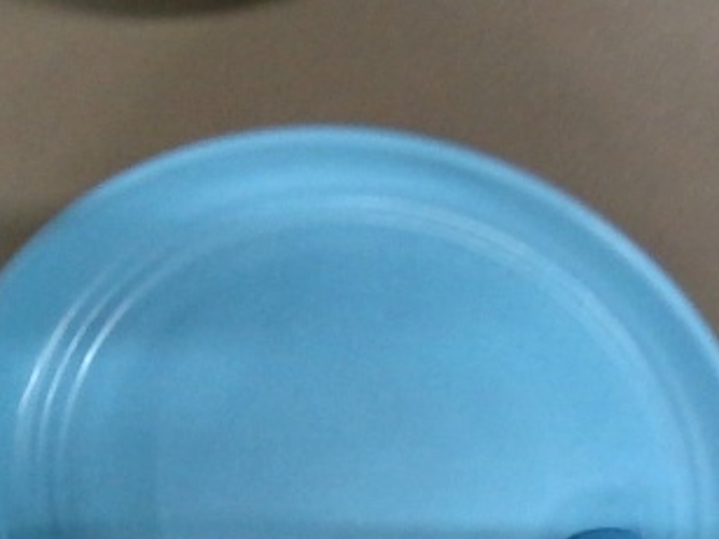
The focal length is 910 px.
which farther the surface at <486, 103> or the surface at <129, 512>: surface at <129, 512>
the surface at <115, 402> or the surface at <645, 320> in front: surface at <645, 320>
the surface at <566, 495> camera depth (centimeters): 21.4
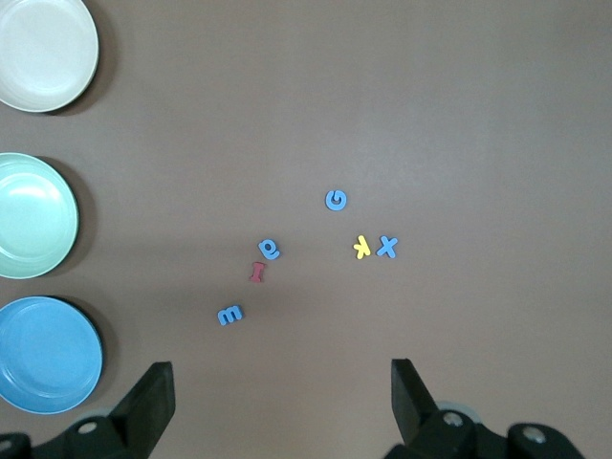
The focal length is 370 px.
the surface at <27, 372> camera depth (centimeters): 61.6
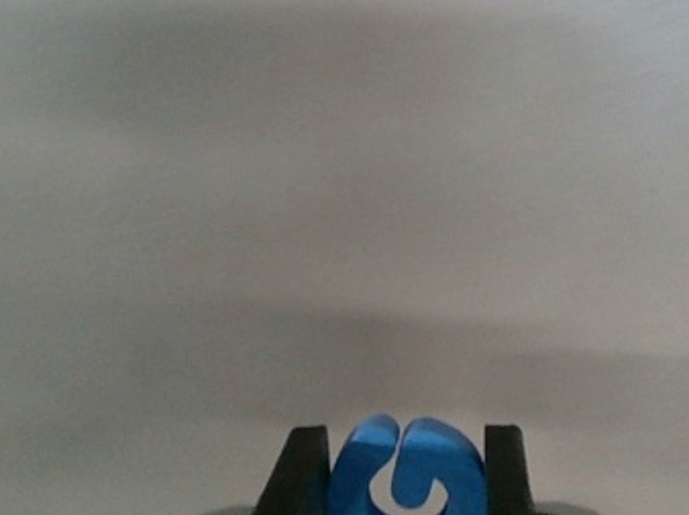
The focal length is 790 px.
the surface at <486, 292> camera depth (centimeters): 20.6
